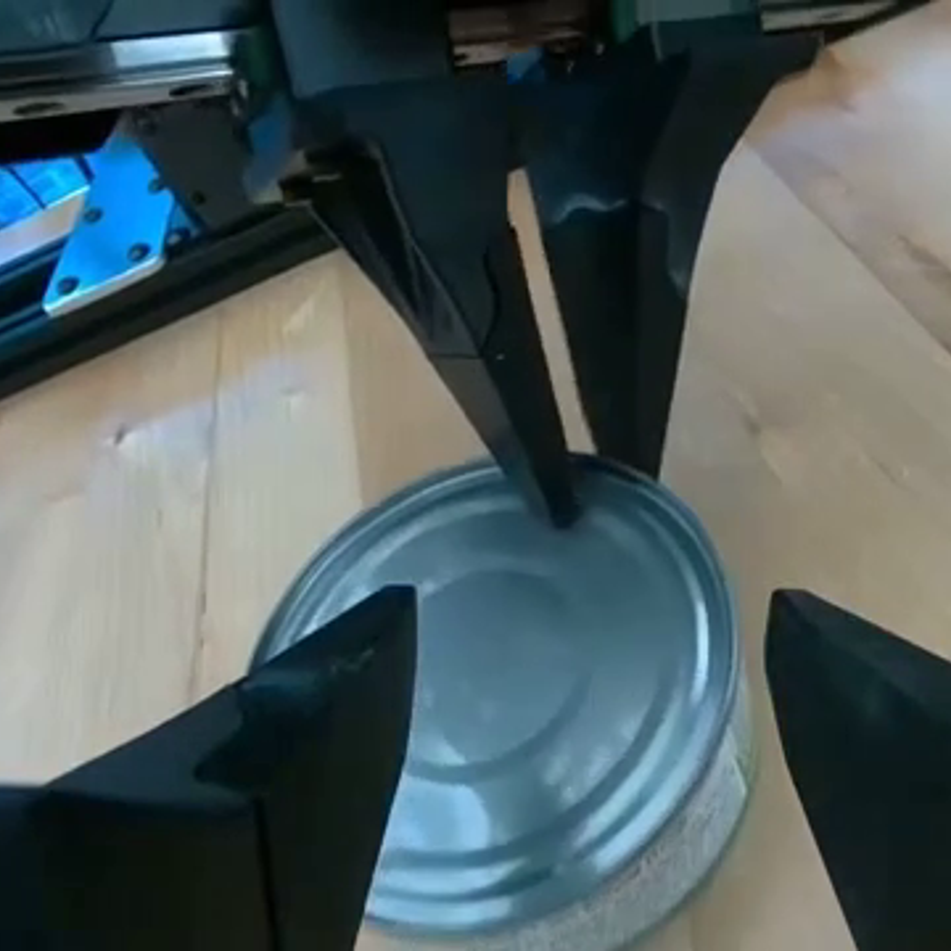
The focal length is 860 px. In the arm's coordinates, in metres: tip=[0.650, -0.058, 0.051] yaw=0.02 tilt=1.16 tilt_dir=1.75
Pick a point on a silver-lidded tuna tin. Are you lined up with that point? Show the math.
Silver-lidded tuna tin: at (579, 748)
Going straight down, the gripper lands at: (655, 749)
Gap right in the image ≈ -0.012 m
Gap up in the image ≈ 0.002 m
Image right, in the arm's axes = (cos(yaw), sin(yaw)) = (cos(0.02), sin(0.02)) = (1.000, 0.020)
Image up, in the arm's axes = (-sin(yaw), cos(yaw)) = (-0.020, 1.000)
Move = gap right × image right + gap up × image up = -0.012 × (1.000, 0.020) + 0.002 × (-0.020, 1.000) = (-0.012, 0.002) m
New position = tip + move = (0.650, -0.058) + (-0.012, 0.002) = (0.638, -0.056) m
Distance to move = √((-0.012)² + 0.002²) = 0.012 m
Lined up (within 0.02 m)? 0.012 < 0.02, so yes
